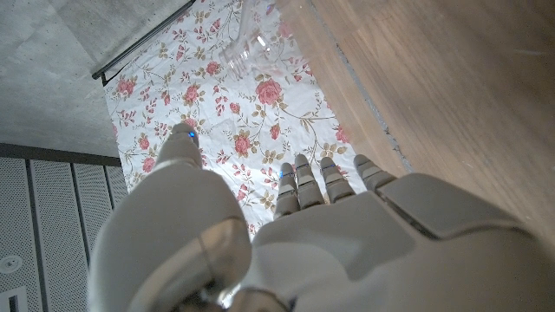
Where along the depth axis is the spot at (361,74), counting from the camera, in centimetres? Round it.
Its depth is about 26 cm.
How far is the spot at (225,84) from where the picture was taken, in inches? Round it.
27 in.
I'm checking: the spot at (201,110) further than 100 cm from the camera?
No.
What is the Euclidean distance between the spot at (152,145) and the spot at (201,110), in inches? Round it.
It's about 10 in.
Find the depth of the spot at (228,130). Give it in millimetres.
Estimated at 666 mm.
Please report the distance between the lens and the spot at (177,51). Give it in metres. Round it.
Maybe 0.78 m.
